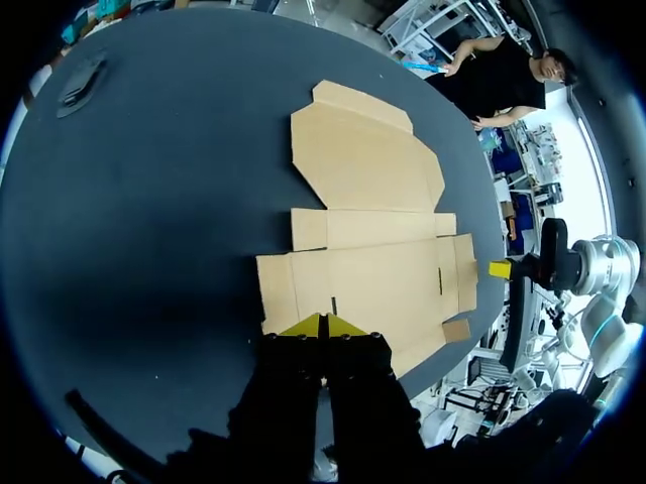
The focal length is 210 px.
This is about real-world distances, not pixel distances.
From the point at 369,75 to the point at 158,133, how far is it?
34.0 cm

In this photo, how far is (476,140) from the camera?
53.8 cm

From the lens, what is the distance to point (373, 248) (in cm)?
23.1

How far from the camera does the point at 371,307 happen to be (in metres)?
0.220

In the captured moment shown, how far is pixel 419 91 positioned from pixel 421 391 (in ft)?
2.002

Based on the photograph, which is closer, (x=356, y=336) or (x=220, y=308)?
(x=356, y=336)

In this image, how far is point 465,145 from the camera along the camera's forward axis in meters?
0.451

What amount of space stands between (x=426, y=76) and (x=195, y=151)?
121.22 inches

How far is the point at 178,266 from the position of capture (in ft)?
0.454

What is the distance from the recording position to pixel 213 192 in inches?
6.29

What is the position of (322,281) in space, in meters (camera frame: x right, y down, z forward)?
(-0.002, 0.042, 0.196)

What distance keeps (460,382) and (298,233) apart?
6.518 feet

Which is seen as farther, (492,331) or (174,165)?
(492,331)

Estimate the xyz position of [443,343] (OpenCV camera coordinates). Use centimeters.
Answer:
(18.8, 16.9, 26.9)

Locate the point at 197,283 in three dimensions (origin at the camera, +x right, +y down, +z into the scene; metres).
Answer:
(-0.101, 0.037, 0.144)

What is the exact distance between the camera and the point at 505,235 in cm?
173.5

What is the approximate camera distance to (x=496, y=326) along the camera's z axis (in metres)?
1.485

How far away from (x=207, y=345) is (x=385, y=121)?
1.151 feet

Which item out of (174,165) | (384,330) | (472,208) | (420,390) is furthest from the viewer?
(472,208)

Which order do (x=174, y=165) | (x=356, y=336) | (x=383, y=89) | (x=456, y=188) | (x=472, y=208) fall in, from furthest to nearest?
(x=472, y=208)
(x=456, y=188)
(x=383, y=89)
(x=174, y=165)
(x=356, y=336)

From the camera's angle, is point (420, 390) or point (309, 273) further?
point (420, 390)

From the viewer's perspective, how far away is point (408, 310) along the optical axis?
24.7cm

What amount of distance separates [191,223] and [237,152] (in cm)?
7.6
